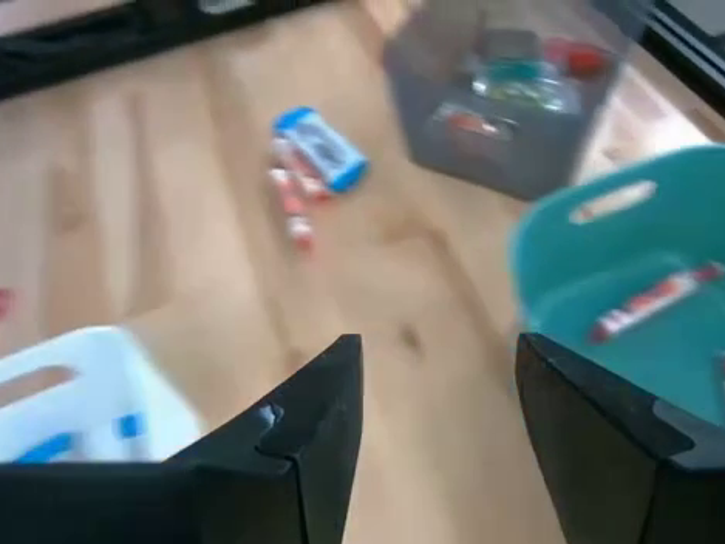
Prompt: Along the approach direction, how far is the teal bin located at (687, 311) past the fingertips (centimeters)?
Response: 16.0

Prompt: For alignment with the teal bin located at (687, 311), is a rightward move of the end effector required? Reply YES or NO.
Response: YES

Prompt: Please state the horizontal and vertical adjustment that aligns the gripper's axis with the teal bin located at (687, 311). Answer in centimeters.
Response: right by 14.7 / down by 6.3

